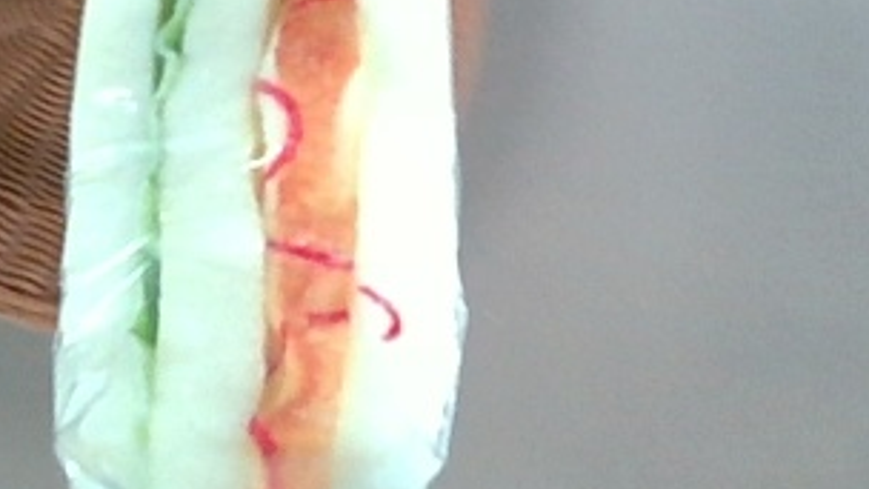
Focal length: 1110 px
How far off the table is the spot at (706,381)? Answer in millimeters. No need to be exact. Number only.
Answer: 0
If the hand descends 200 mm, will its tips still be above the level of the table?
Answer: Yes.
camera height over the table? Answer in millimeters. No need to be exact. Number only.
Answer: 454
